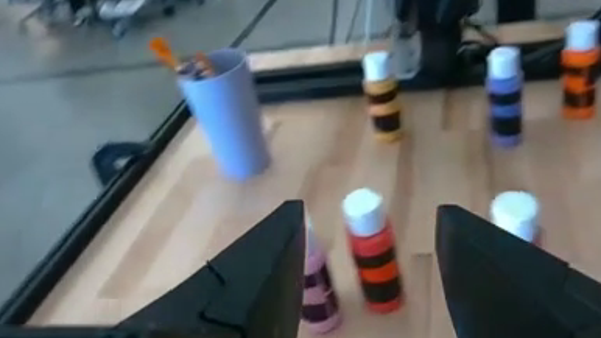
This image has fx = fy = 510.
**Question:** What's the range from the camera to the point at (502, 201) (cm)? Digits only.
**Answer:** 31.1

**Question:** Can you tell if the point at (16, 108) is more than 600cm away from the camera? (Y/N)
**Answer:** N

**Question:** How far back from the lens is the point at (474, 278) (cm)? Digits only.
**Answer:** 8.5

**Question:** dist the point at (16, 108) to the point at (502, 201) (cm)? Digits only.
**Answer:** 363.8

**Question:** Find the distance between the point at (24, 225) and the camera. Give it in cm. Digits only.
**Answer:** 221.6

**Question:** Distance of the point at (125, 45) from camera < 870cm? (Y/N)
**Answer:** Y

